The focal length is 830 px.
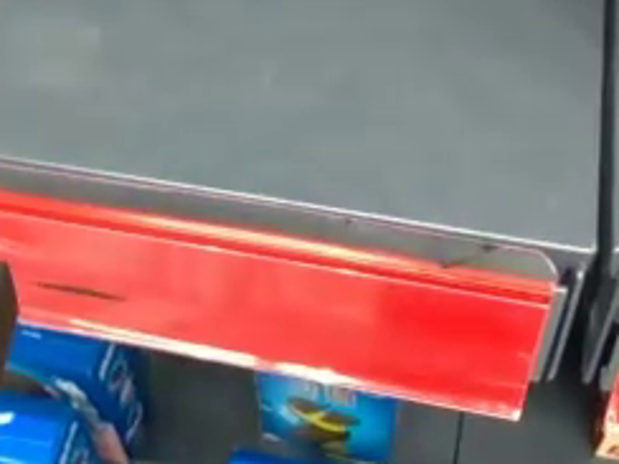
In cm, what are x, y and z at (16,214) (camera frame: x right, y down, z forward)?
(-8.1, -0.5, 22.8)

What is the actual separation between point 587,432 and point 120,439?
33.8 cm

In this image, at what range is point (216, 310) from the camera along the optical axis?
0.224 m

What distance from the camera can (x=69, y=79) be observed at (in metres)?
0.254

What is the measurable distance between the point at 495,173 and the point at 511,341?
0.148 ft

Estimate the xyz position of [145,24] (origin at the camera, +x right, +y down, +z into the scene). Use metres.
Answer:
(-0.052, -0.066, 0.270)

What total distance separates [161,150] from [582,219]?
0.113 m

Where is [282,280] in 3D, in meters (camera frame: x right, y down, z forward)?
(-0.007, 0.013, 0.215)

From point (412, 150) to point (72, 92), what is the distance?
4.04 inches

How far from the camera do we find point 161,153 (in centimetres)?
23.2

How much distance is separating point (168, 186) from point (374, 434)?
0.380m

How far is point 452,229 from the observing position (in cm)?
21.1

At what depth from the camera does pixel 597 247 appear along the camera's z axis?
207 millimetres

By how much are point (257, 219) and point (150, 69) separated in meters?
0.066

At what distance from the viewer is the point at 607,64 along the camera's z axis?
25.4 centimetres

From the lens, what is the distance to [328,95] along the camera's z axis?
24.5 centimetres

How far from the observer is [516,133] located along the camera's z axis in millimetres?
232

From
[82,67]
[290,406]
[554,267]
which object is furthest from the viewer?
[290,406]

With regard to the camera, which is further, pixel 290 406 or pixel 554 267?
pixel 290 406

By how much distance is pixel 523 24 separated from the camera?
0.865ft

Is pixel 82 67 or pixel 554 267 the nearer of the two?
pixel 554 267

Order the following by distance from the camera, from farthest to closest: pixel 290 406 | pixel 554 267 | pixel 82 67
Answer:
pixel 290 406 → pixel 82 67 → pixel 554 267
